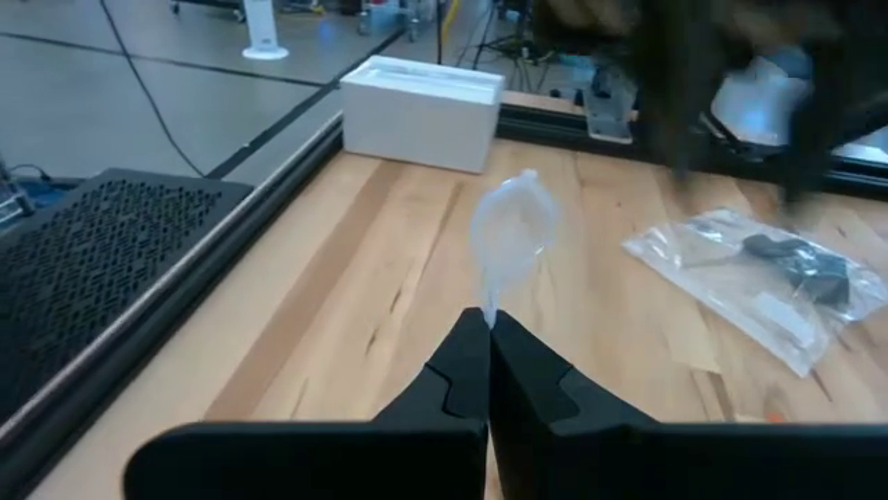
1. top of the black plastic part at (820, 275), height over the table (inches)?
0.9 inches.
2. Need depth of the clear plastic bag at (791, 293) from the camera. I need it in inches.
14.2 inches.
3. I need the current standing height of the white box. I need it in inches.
3.2 inches.
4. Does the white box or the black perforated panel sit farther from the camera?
The black perforated panel.
